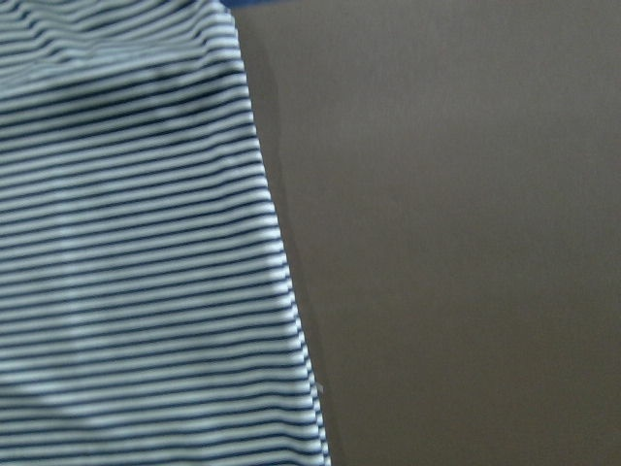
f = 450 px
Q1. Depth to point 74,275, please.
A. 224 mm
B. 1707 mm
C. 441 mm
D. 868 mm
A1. A

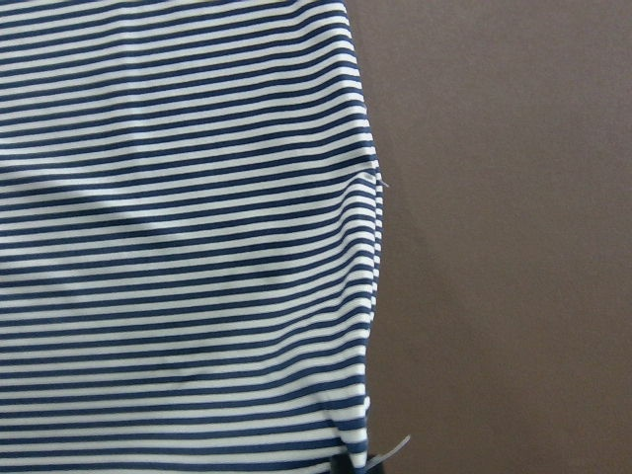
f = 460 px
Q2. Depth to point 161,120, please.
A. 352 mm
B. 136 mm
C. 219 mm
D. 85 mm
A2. C

